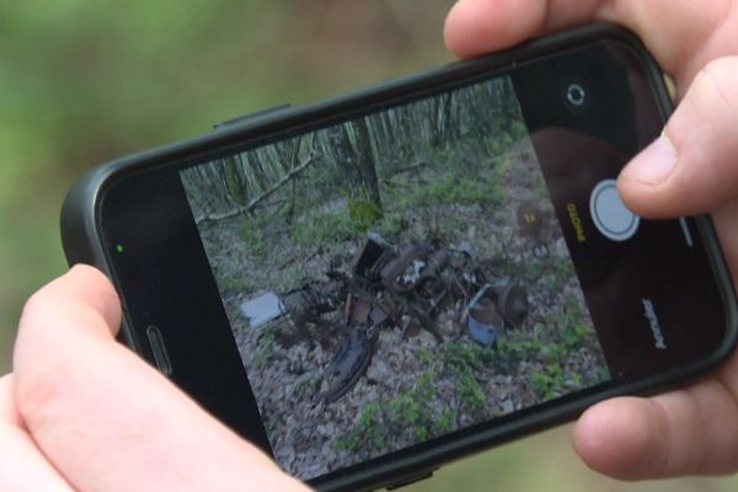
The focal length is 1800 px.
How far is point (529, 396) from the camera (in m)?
0.39
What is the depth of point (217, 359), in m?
0.37
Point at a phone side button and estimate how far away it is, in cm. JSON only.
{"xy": [252, 116], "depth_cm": 37.8}
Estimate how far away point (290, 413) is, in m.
0.37
